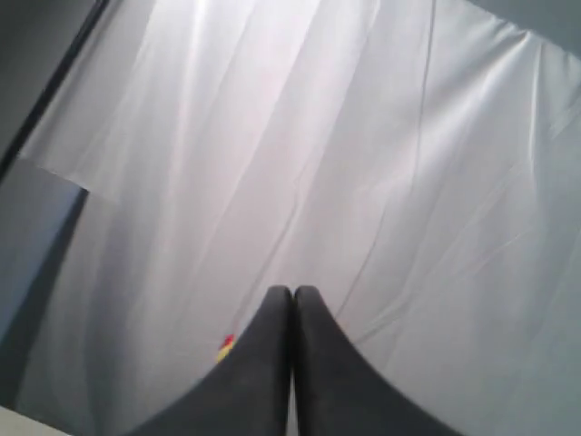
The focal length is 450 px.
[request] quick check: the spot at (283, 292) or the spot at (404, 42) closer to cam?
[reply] In the comparison between the spot at (283, 292) and the spot at (404, 42), the closer to the camera is the spot at (283, 292).
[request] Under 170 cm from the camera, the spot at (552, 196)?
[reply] yes
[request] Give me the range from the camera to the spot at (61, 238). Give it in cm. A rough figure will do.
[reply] Measured from the camera, the spot at (61, 238) is 103 cm away.
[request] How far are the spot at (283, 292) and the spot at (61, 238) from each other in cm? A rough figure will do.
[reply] The estimated distance from the spot at (61, 238) to the spot at (283, 292) is 106 cm.
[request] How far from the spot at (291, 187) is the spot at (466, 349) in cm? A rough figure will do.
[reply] Straight-line distance, the spot at (466, 349) to the spot at (291, 187): 47 cm.
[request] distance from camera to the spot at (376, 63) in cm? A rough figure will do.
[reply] Seen from the camera, the spot at (376, 63) lies at a depth of 91 cm.
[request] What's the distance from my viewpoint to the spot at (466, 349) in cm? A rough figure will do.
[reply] Seen from the camera, the spot at (466, 349) lies at a depth of 88 cm.
